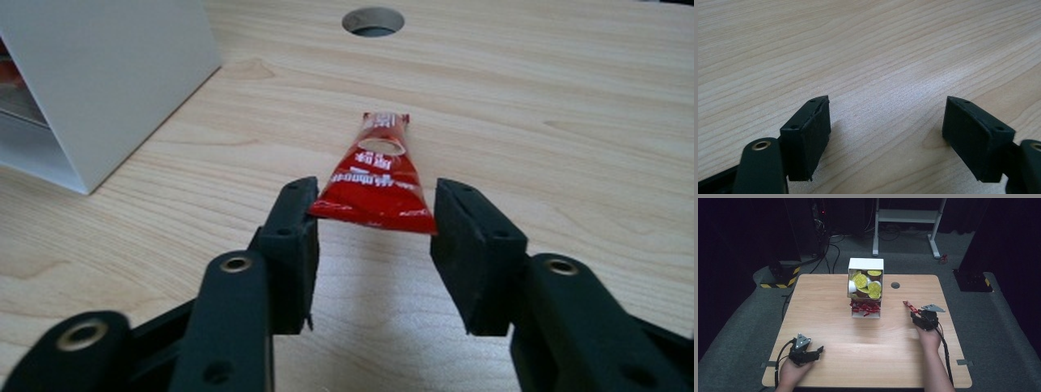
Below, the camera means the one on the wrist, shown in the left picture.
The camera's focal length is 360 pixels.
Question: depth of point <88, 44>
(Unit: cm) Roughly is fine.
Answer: Around 16 centimetres.

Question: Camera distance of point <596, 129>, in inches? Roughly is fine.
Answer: Around 8 inches.

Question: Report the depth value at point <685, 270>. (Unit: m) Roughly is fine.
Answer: Around 0.15 metres.

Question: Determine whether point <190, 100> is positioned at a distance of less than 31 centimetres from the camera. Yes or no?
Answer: Yes.

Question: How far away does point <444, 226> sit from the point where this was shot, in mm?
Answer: Around 95 millimetres.

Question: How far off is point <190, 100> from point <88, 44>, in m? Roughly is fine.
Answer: Around 0.07 metres.

